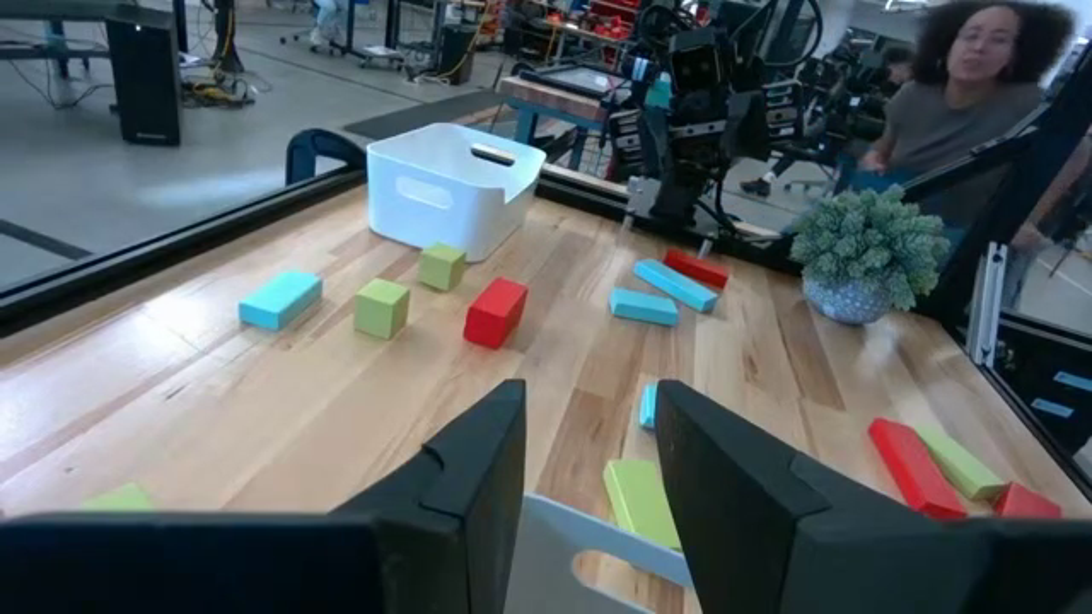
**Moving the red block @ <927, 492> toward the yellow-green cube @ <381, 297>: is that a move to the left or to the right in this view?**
left

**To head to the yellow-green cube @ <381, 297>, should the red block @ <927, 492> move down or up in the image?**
up

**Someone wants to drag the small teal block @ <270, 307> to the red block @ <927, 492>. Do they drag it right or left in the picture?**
right

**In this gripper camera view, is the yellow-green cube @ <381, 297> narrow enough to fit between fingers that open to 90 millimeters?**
yes

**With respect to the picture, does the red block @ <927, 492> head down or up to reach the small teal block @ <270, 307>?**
up

